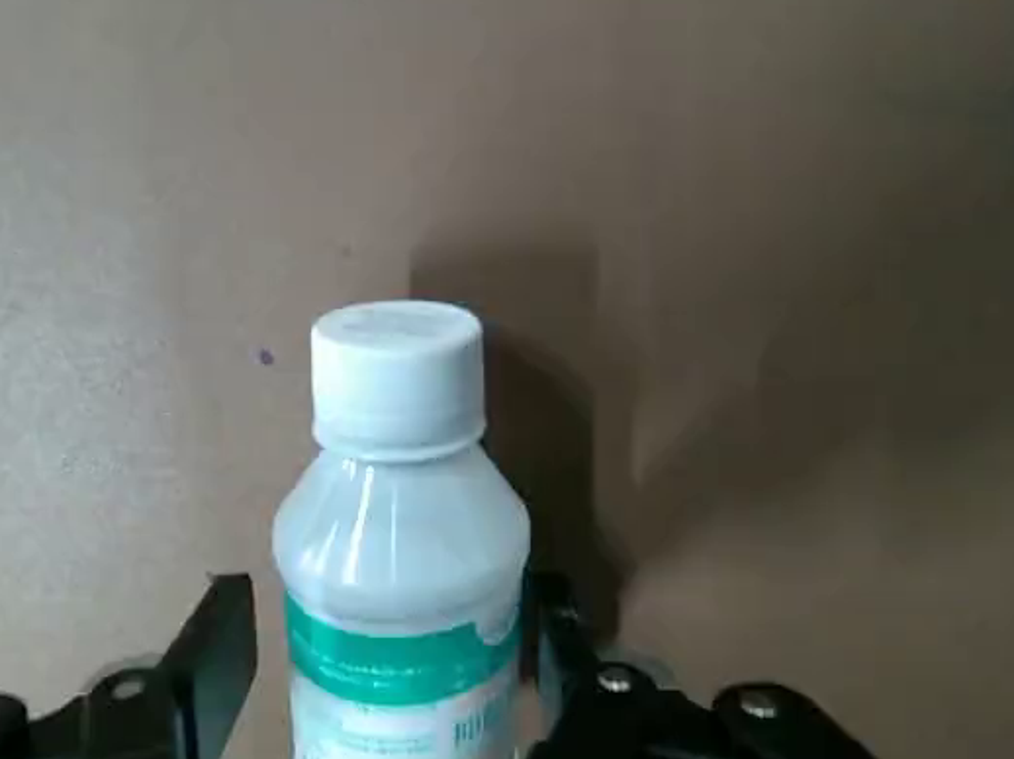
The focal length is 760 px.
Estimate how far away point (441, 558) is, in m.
0.122
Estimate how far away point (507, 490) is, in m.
0.136
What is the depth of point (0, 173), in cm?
15.0
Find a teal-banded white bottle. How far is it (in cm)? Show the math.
Location: (400, 536)
Opposite edges: (275, 551), (527, 551)
Size in the image = 527 − 275 = 252 px
True size ≈ 4.4 cm
Depth = focal length × true size ÷ size in the image = 760 × 4.4 ÷ 252 = 13.3 cm
